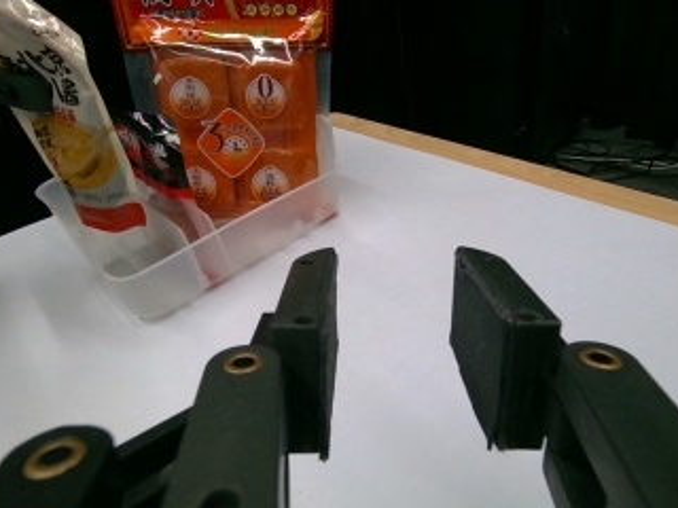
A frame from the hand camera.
Find the depth of the pouch at [68, 117].
1: 12 inches
2: 6 inches
Answer: 1: 12 inches
Estimate the distance between the camera and the surface at [202, 233].
1: 31 inches
2: 63 inches
3: 15 inches
Answer: 3: 15 inches
What depth would a depth sensor at the camera report for the surface at [73, 250]?
1: 65 inches
2: 19 inches
3: 35 inches
Answer: 2: 19 inches
distance the surface at [75, 49] and the orange bag at [236, 117]
1: 12 inches
2: 6 inches
3: 3 inches
Answer: 2: 6 inches
Can you tell how far the surface at [75, 49] is from the camera?
1: 6 inches
2: 42 inches
3: 11 inches
4: 21 inches
Answer: 3: 11 inches
